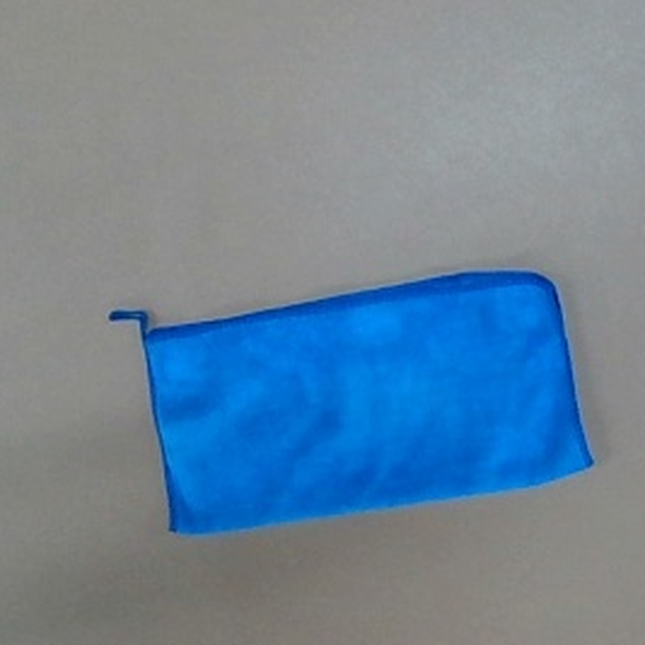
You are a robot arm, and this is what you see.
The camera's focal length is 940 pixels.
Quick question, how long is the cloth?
~28.7 cm.
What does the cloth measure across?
~14.7 cm.
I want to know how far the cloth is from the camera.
~63.8 cm.
